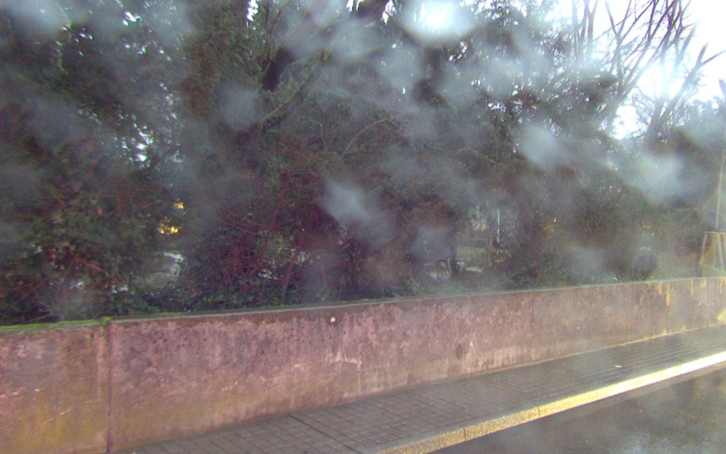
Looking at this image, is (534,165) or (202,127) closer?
(202,127)

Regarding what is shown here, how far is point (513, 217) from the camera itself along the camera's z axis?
361 inches

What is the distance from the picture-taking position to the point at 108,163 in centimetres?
593

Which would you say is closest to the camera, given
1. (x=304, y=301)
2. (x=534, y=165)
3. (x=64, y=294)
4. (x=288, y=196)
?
(x=64, y=294)

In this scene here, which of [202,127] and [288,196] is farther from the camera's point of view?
[202,127]

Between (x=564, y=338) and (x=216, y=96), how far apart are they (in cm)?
482

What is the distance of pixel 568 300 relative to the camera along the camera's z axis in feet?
23.6

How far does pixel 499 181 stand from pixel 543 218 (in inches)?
62.4

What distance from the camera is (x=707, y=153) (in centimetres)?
2022

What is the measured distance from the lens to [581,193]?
9.80 metres

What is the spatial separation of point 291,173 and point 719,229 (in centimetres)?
1479

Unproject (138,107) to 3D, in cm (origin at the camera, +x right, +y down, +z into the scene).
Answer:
(-251, -129, 676)

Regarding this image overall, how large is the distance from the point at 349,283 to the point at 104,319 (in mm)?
2692

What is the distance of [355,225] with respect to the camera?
22.7 feet

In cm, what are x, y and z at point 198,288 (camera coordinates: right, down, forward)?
(-234, 84, 853)

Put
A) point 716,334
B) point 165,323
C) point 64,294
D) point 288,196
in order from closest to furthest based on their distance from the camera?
point 64,294 → point 165,323 → point 288,196 → point 716,334

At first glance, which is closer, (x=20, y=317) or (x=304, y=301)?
(x=20, y=317)

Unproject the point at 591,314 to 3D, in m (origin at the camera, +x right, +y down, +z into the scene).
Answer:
(2.94, 1.08, 7.57)

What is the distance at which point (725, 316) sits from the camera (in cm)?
1041

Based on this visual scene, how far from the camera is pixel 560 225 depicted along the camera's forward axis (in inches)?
373

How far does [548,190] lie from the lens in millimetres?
9706

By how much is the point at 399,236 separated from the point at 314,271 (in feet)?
3.60

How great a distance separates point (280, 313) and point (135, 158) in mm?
2105
